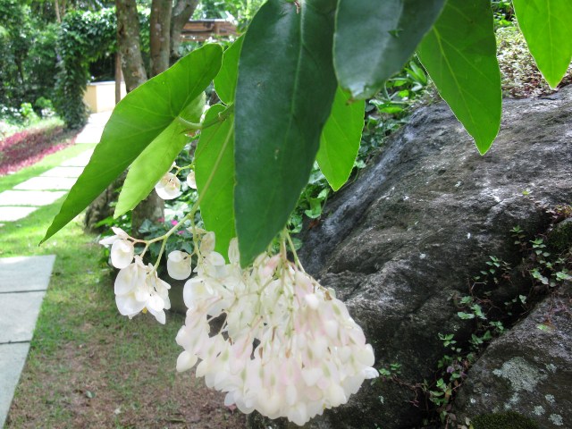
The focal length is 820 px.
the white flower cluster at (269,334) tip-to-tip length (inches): 6.2
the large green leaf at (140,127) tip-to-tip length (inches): 7.2
